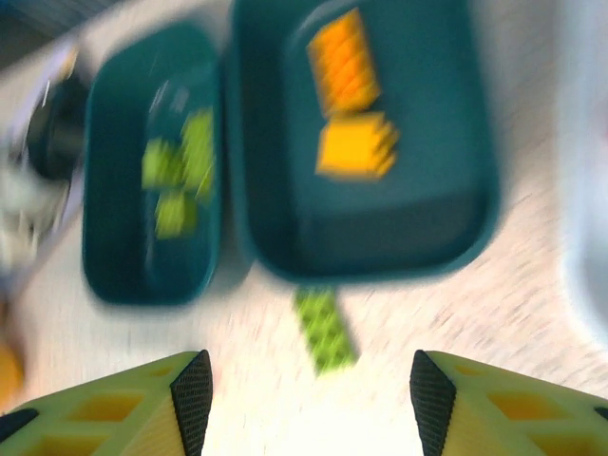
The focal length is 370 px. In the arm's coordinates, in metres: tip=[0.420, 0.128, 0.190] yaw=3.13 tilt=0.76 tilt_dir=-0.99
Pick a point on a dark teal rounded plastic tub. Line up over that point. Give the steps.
Dark teal rounded plastic tub: pixel (421, 222)
Going straight down, the gripper lands at: (434, 317)
Offset right in the picture ~ -0.005 m
Offset up in the picture ~ 0.064 m
Picture right, in the arm's axes = (cos(yaw), sin(yaw)) = (cos(3.13), sin(3.13)) = (-1.000, 0.012)
Picture up, in the arm's axes = (-sin(yaw), cos(yaw)) = (-0.012, -1.000)
Move = offset right * picture right + offset up * picture up = -0.005 * (-1.000, 0.012) + 0.064 * (-0.012, -1.000) = (0.004, -0.064) m
New position = tip + move = (0.420, 0.128) + (0.004, -0.064) = (0.424, 0.064) m
Length of the move = sqrt(0.004**2 + (-0.064)**2) = 0.064 m
Lined up to begin with (within 0.02 m)? 0.064 >= 0.02, so no
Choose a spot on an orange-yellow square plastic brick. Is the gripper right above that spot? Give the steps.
Orange-yellow square plastic brick: pixel (338, 51)
Going straight down, the gripper lands at: (434, 317)
Offset right in the picture ~ -0.052 m
Offset up in the picture ~ 0.193 m
Picture right, in the arm's axes = (cos(yaw), sin(yaw)) = (cos(3.13), sin(3.13)) = (-1.000, 0.012)
Picture up, in the arm's axes = (-sin(yaw), cos(yaw)) = (-0.012, -1.000)
Move = offset right * picture right + offset up * picture up = -0.052 * (-1.000, 0.012) + 0.193 * (-0.012, -1.000) = (0.050, -0.194) m
New position = tip + move = (0.420, 0.128) + (0.050, -0.194) = (0.470, -0.066) m
Length of the move = sqrt(0.050**2 + (-0.194)**2) = 0.200 m
Lined up (within 0.02 m)? 0.200 >= 0.02, so no
